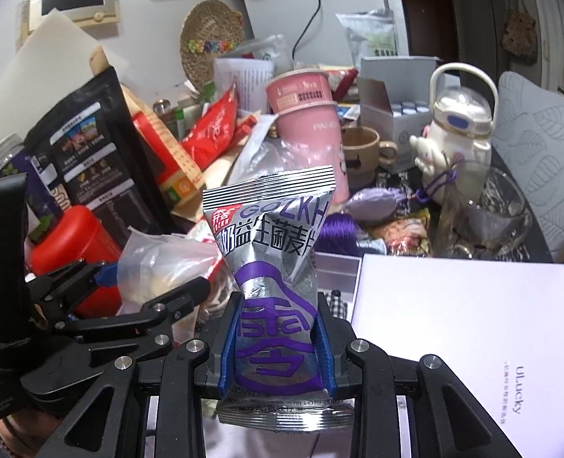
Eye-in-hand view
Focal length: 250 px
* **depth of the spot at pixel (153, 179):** 26 centimeters.
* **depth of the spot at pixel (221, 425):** 16 centimeters.
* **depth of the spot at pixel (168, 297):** 13 centimeters.
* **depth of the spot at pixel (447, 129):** 22 centimeters.
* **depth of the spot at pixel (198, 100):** 49 centimeters.
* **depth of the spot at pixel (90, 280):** 14 centimeters.
